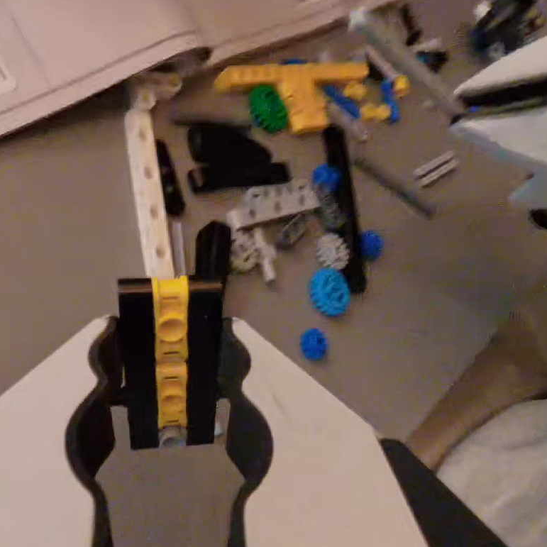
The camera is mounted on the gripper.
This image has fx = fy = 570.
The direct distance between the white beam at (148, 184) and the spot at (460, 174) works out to 9 inches.
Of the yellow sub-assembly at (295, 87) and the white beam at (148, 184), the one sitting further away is the yellow sub-assembly.
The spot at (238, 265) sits 10 inches from the camera.
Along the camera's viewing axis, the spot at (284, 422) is 4 inches out.
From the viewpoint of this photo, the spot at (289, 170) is 12 inches away.
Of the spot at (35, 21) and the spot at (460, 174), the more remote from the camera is the spot at (460, 174).
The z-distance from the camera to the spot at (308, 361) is 10 inches.
